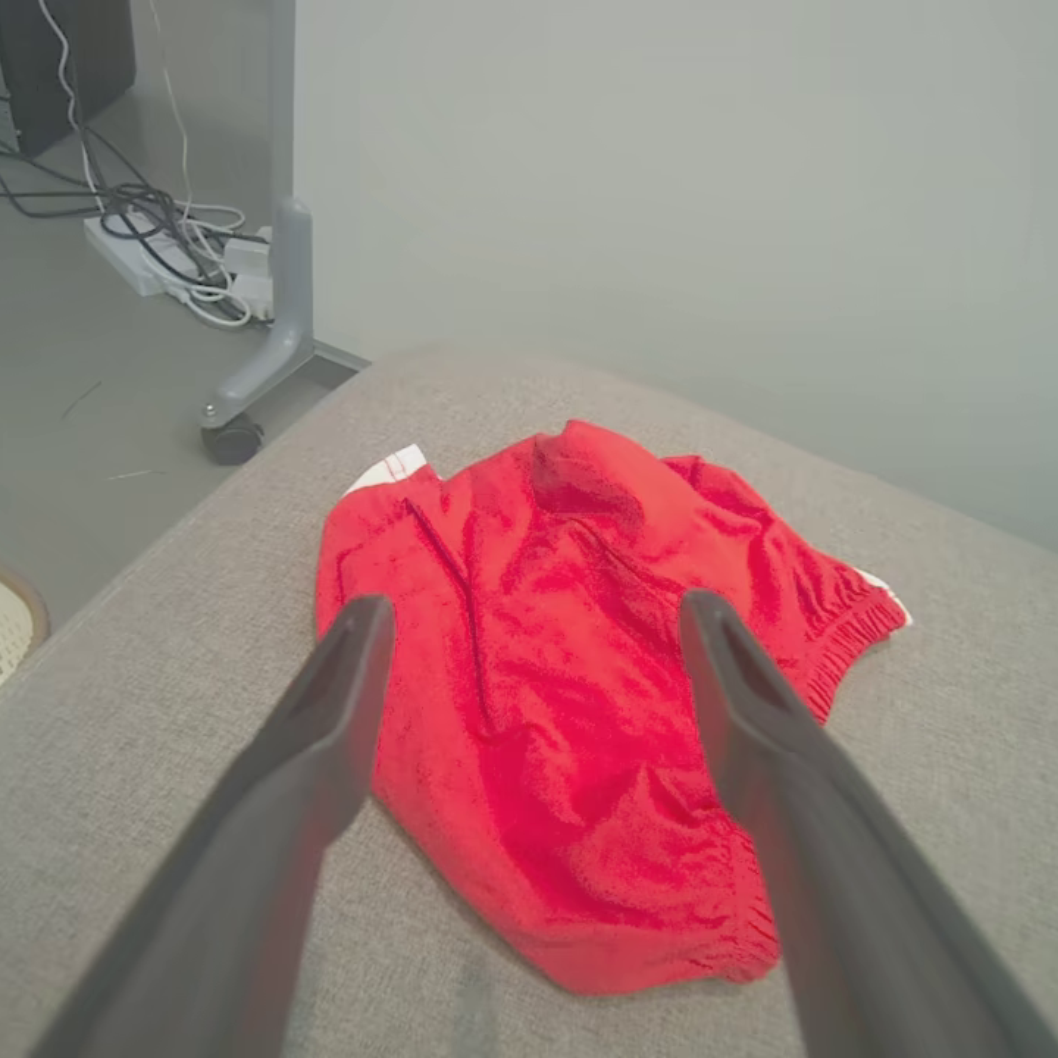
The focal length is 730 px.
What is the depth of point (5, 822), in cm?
22.0
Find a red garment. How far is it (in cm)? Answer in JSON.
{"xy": [576, 692], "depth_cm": 25.3}
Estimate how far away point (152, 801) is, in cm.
22.8
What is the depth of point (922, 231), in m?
0.627
